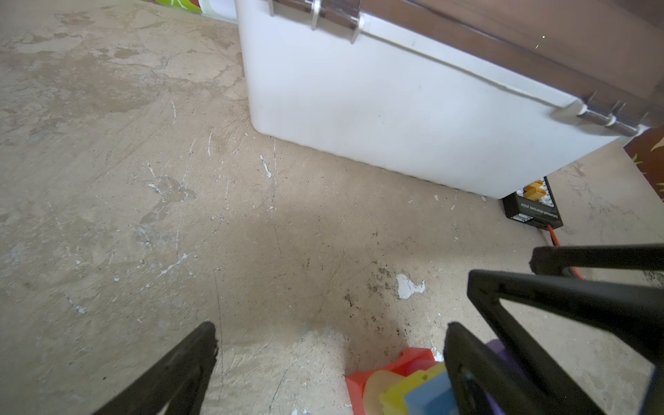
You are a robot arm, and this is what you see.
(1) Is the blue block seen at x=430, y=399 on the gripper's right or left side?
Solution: Confirmed: right.
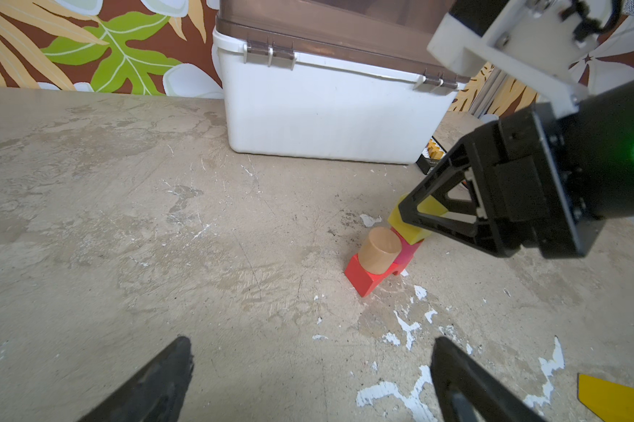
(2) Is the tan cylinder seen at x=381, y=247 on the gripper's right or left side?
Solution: Confirmed: right.
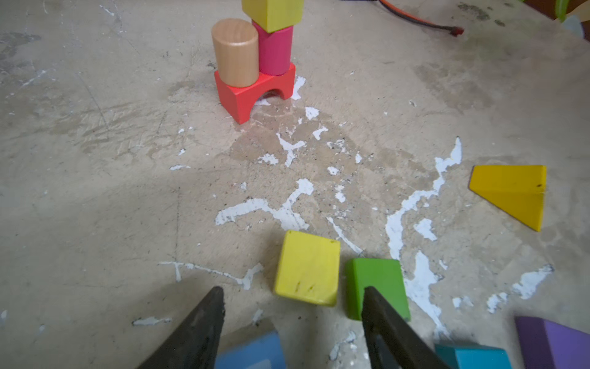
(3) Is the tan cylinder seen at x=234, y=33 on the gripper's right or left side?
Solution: Confirmed: left.
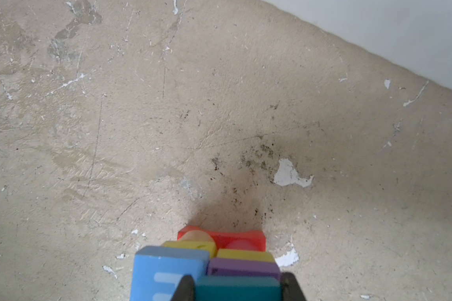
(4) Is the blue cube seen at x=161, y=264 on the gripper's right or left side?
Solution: Confirmed: left.
